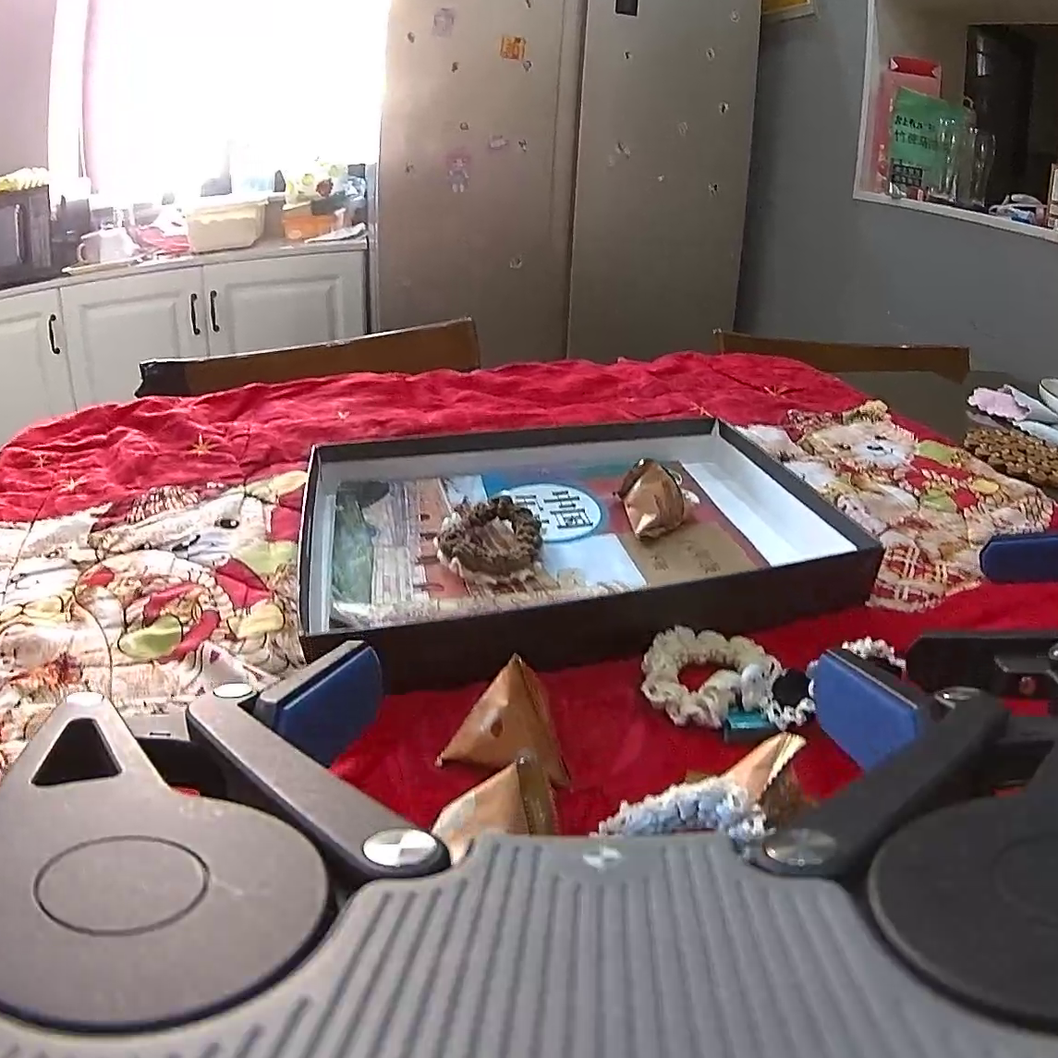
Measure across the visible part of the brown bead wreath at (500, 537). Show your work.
True span ~ 6.1 cm
Opposite edges: (437, 537), (541, 537)
Span in the image = 541 - 437 = 104 px
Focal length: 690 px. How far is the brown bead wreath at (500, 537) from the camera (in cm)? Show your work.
Depth = focal length * true span / span in the image = 690 * 6.1 / 104 = 40.5 cm
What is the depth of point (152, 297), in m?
1.49
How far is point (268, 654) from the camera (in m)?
0.31
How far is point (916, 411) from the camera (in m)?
0.78
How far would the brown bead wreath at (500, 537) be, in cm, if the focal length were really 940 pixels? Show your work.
Depth = focal length * true span / span in the image = 940 * 6.1 / 104 = 55.1 cm
